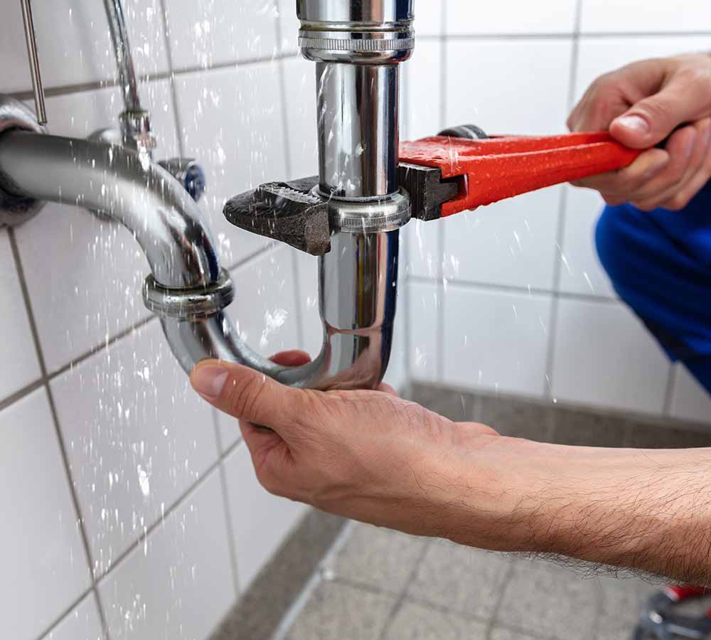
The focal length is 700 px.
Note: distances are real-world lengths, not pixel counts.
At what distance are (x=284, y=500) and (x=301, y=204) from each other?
0.51m

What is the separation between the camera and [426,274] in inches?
38.7

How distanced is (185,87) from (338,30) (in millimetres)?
217

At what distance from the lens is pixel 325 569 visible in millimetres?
880

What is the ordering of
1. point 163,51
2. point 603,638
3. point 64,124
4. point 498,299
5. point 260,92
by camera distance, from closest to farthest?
1. point 64,124
2. point 163,51
3. point 260,92
4. point 603,638
5. point 498,299

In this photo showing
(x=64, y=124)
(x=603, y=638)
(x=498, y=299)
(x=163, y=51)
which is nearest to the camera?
(x=64, y=124)

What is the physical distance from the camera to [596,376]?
3.00 feet

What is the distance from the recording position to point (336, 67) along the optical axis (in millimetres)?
306

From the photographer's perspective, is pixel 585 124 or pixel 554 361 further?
pixel 554 361

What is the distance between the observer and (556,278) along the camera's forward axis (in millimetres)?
888

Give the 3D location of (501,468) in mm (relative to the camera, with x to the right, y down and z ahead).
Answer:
(84, 86, 407)

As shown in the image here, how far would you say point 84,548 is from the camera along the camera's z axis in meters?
0.46

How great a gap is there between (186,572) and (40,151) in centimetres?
39

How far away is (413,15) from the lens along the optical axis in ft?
1.03

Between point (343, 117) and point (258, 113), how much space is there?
0.27 metres

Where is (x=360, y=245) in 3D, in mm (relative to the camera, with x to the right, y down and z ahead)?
(2, -35, 328)

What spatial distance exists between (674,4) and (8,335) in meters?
0.72

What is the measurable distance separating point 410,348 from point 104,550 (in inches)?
23.9

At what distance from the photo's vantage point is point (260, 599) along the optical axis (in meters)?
0.73

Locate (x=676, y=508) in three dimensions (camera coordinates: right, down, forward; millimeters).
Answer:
(177, 104, 388)

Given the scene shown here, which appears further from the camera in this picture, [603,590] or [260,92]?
[603,590]

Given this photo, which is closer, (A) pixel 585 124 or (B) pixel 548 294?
(A) pixel 585 124

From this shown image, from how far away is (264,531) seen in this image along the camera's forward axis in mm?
716
